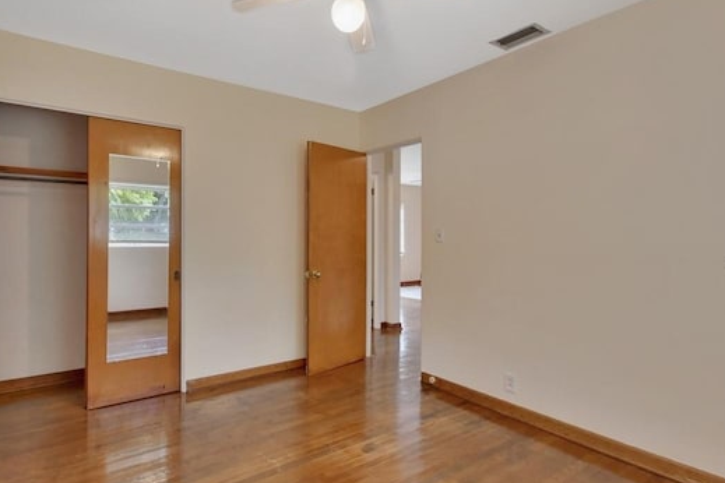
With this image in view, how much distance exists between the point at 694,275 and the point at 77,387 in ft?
14.4

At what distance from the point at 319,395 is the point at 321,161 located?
209cm

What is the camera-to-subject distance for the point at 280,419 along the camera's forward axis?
2.87 meters

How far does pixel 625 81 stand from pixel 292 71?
2269 mm

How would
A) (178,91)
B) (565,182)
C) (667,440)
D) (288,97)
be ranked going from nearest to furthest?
(667,440)
(565,182)
(178,91)
(288,97)

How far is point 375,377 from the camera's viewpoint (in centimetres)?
382

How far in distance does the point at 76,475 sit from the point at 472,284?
9.13 ft

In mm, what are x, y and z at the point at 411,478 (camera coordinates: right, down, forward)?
(252, 1235, 2173)

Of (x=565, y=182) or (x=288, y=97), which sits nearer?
(x=565, y=182)

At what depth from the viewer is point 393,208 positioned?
584cm

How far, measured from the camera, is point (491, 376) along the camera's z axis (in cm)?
316

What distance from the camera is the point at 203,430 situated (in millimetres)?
2677

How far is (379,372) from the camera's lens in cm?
398

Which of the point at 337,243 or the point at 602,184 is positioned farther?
the point at 337,243

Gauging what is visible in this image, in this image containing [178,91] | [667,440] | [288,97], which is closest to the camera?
[667,440]

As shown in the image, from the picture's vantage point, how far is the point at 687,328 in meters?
2.26

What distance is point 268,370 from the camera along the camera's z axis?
3.86 metres

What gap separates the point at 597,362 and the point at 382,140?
2.65 m

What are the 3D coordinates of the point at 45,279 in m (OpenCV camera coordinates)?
(-2.63, 0.32, 3.40)

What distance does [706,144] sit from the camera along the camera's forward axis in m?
2.23

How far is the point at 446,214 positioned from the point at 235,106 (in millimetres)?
2016

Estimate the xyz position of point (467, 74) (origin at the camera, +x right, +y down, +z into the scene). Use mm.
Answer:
(797, -1276, 3376)
